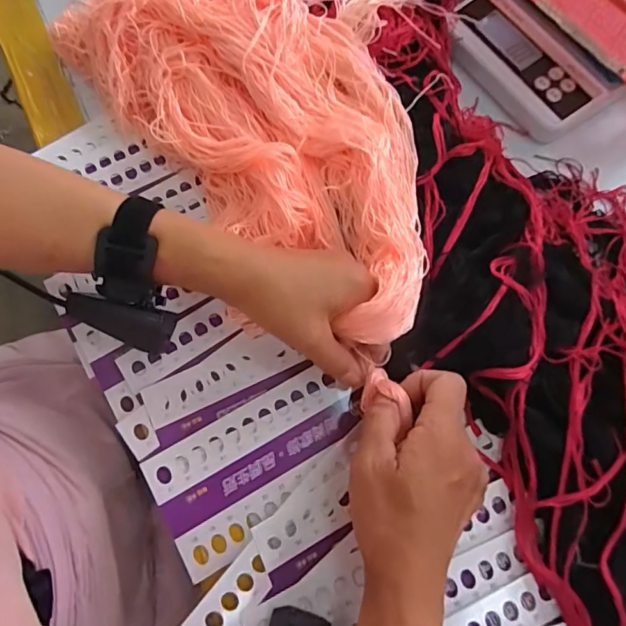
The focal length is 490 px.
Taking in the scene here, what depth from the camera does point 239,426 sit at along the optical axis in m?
0.35

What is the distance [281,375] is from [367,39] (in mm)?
281

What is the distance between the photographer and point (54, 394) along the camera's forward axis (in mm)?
418

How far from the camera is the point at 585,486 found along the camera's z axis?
341mm

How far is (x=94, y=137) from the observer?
403 millimetres

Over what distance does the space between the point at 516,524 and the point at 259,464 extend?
17.8 cm

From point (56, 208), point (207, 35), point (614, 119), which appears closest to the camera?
point (56, 208)

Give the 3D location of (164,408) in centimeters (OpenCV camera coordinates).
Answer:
(-11.2, 6.8, 35.2)

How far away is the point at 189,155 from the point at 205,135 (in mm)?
20

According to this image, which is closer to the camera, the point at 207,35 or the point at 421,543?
the point at 421,543

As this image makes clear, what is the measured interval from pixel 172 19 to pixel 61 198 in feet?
0.69

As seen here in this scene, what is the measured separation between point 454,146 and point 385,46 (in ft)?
0.34

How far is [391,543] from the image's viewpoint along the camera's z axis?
28.2 cm

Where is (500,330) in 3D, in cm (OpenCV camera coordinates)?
(12.6, 0.9, 34.9)

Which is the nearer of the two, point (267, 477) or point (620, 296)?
point (267, 477)

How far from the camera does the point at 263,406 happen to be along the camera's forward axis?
36.0 centimetres

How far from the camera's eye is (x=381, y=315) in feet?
1.02

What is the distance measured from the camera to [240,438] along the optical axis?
0.35m

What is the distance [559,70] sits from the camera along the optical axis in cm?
42.8

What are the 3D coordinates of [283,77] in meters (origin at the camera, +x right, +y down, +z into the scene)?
(-0.026, -0.185, 0.364)

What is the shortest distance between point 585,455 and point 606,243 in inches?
6.85

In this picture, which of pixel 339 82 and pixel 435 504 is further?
pixel 339 82

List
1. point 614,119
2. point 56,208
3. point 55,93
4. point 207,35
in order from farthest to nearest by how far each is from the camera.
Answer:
point 614,119
point 55,93
point 207,35
point 56,208
